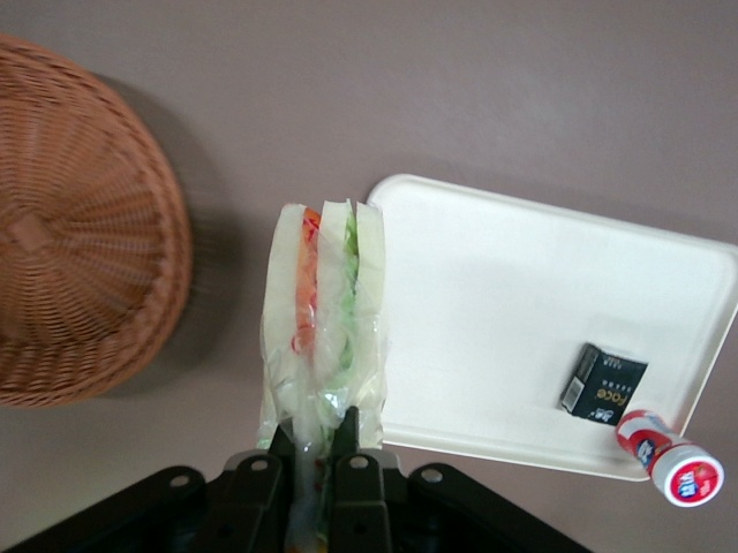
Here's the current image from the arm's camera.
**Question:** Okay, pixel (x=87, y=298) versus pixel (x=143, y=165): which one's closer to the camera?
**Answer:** Pixel (x=143, y=165).

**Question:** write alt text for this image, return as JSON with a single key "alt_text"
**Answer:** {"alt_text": "A black gripper holds a plastic-wrapped sandwich between a round wicker basket and a white tray with a small dark box and a red and white bottle."}

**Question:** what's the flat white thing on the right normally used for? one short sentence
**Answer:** It's normally used for holding, carrying or serving items such as food.

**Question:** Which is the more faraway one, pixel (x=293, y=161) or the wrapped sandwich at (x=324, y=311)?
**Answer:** Pixel (x=293, y=161).

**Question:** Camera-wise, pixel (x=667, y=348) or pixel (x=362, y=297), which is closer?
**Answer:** Pixel (x=362, y=297).

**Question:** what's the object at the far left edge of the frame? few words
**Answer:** a round brown wicker basket

